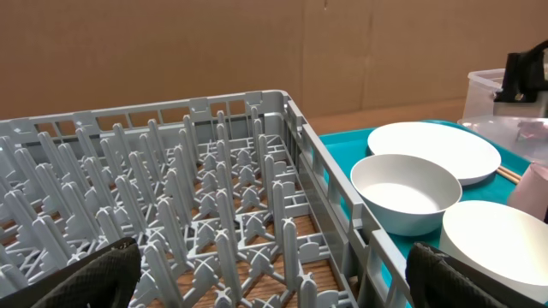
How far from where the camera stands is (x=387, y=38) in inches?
22.77

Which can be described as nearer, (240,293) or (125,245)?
(125,245)

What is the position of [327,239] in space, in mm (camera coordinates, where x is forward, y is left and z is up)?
(291, -55, -89)

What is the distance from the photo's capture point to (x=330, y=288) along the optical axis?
0.267 m

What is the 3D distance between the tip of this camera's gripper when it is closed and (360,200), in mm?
145

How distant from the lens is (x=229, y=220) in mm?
273

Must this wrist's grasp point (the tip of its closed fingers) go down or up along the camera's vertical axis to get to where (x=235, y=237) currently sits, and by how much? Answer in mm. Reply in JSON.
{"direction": "down", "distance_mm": 52}

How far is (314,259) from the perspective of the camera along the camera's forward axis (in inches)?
11.24

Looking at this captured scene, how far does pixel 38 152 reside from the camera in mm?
460

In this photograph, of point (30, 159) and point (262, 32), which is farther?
point (262, 32)

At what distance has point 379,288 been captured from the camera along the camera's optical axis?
0.198 m

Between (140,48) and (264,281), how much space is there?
0.452 meters

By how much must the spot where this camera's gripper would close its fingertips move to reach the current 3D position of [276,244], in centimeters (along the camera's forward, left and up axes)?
(20.0, -0.3, -6.1)

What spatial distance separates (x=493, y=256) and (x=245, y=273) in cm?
21.0

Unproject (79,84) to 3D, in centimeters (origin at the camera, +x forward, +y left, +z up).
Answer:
(50.8, 36.2, 13.1)

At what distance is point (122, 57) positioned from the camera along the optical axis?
50.1cm

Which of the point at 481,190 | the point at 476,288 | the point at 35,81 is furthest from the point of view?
the point at 35,81

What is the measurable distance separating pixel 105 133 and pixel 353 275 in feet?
1.460

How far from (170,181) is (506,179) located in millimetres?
448

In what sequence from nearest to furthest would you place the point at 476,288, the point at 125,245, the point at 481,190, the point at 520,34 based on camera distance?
the point at 476,288 → the point at 125,245 → the point at 481,190 → the point at 520,34

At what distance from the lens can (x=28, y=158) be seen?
0.403 meters

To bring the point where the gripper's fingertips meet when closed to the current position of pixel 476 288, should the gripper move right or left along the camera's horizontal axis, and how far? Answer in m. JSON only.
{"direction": "right", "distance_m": 0.048}

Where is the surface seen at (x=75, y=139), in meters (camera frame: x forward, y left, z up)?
(0.466, 0.337, 0.026)

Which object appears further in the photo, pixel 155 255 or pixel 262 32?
pixel 262 32

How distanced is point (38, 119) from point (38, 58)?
12.1 centimetres

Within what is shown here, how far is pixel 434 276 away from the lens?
0.080 m

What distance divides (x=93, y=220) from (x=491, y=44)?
2.762 feet
